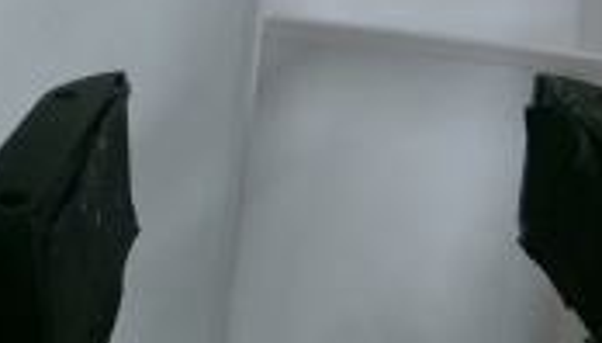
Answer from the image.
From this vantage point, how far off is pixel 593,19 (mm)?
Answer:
About 170 mm
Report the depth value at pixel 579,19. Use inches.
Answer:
About 6.8 in
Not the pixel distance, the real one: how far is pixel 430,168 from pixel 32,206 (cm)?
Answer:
About 11.4 cm
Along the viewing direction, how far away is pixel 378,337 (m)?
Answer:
About 0.173 m
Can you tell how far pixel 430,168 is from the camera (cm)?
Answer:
About 17.2 cm
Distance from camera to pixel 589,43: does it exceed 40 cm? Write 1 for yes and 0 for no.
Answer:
0
